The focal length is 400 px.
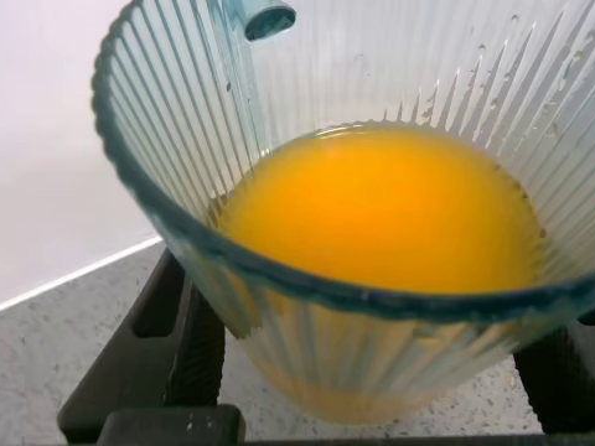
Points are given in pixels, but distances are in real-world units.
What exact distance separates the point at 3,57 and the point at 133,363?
0.237 meters

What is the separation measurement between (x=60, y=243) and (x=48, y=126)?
0.097 meters

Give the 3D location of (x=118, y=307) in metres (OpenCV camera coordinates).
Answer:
(-0.133, 0.063, 0.308)

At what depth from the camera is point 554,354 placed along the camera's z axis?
0.239 ft

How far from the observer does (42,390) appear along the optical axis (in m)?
0.278

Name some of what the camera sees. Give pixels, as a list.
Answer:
- orange juice (378, 203)

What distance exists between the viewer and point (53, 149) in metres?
0.269

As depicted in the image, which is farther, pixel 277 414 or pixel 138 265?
pixel 138 265

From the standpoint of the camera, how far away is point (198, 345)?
80mm

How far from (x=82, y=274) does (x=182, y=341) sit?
12.05 inches

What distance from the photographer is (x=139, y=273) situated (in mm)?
325

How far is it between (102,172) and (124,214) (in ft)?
0.133

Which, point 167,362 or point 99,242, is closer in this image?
point 167,362

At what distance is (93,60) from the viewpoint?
24.4cm

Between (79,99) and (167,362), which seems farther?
(79,99)

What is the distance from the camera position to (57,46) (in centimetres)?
23.4

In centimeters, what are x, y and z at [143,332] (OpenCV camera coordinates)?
(-2.9, 2.1, 7.7)

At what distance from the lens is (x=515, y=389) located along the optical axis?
209mm
